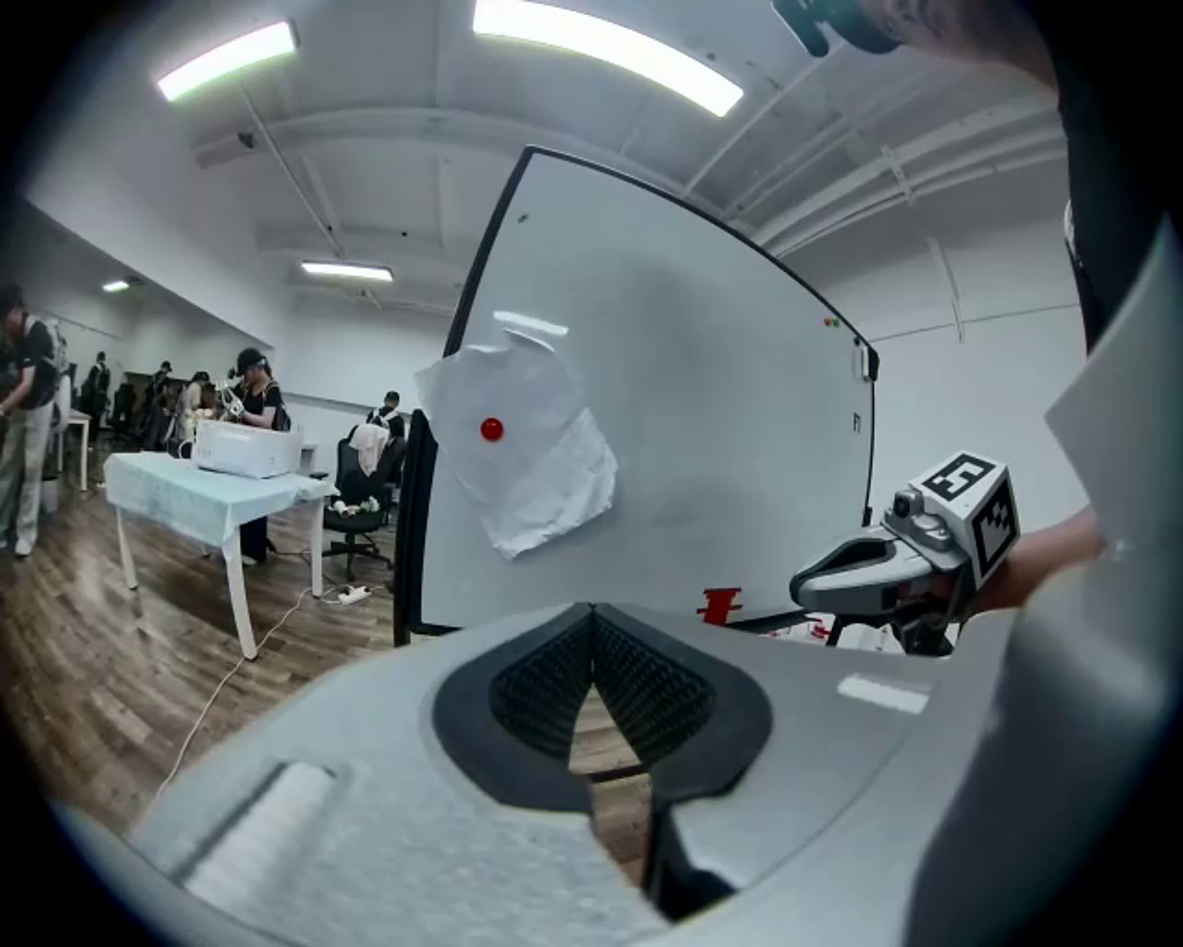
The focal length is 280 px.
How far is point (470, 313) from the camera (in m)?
0.368
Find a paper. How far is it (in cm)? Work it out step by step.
Position in the image: (544, 478)
Edge pixels: (454, 473), (582, 403)
Size in pixels = sqrt((582 - 454)**2 + (473 - 403)**2) = 146 px
Real size ~ 20.9 cm
Distance from the camera = focal length * real size / size in pixels = 280 * 20.9 / 146 = 40.1 cm
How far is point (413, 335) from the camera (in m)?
3.483
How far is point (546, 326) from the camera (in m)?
0.401
